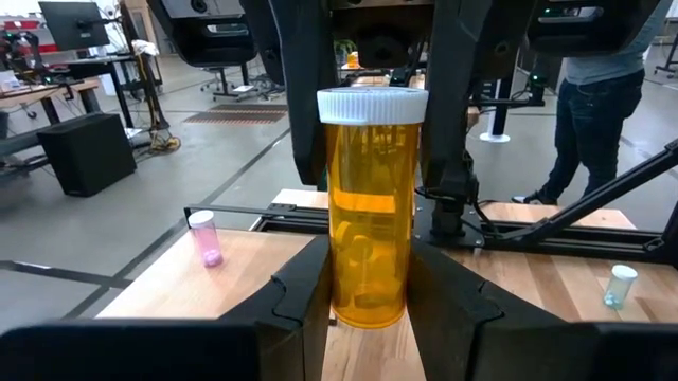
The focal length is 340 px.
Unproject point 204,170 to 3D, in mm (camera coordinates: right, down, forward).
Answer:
(-1253, -206, 3153)

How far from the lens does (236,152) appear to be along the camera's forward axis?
138.08 inches

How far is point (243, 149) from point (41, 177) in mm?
1843

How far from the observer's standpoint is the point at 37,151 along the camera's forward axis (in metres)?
3.10

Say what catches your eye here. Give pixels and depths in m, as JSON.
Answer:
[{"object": "orange medicine bottle", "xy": [371, 212], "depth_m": 0.085}]

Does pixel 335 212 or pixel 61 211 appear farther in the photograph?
pixel 61 211

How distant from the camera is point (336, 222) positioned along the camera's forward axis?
90 mm

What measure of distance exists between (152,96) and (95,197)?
1602 mm

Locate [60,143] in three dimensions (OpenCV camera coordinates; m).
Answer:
(-2.134, -0.380, 2.584)

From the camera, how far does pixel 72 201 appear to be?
8.963ft

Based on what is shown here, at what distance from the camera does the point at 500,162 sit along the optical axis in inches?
119.89

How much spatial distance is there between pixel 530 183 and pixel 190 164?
300.2cm

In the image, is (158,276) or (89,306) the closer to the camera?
(158,276)

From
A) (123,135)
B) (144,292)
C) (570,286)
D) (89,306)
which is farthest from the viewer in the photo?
(123,135)

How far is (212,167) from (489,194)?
7.901 ft

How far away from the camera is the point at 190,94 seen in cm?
560.8

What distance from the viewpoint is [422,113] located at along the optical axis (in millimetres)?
82

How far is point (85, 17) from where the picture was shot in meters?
3.22
